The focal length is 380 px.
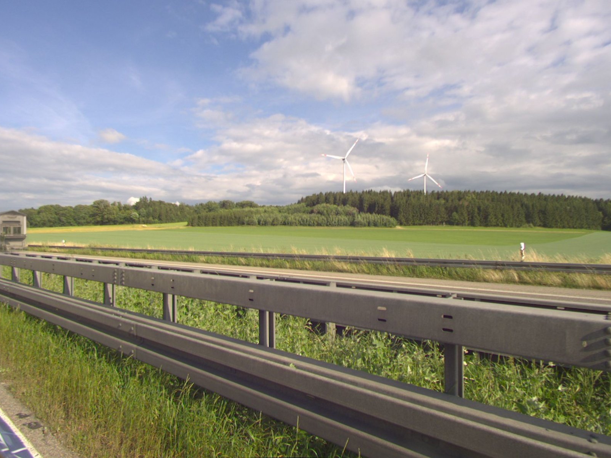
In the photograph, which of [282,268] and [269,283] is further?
[282,268]

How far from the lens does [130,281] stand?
48.0 feet

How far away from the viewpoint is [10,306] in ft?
20.4

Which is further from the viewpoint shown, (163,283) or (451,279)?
(451,279)

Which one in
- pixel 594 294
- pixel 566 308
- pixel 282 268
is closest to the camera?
pixel 566 308

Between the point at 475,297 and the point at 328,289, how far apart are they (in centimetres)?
415

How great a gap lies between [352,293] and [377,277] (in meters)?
4.73

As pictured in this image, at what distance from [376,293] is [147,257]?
2318cm

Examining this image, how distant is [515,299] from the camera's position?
387 inches

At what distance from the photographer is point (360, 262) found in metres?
17.7

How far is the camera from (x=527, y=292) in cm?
1107

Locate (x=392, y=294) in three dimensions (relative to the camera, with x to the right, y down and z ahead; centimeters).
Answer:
(243, 179, 1076)

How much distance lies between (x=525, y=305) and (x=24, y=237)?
1854 inches

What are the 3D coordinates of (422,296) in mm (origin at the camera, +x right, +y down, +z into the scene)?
(3156, 1778, 10426)

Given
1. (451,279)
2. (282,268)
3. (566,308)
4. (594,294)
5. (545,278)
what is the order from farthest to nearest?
(282,268)
(451,279)
(545,278)
(594,294)
(566,308)

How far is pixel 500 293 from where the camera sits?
1086 centimetres

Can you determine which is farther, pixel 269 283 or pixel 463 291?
pixel 269 283

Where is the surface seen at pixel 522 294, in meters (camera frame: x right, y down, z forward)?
(5.91, 1.73, 10.63)

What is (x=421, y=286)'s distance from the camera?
12.5m

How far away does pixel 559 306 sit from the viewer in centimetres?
881

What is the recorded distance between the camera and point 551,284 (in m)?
12.8

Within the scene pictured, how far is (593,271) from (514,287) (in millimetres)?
2641

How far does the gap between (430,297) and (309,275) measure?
6.48 m
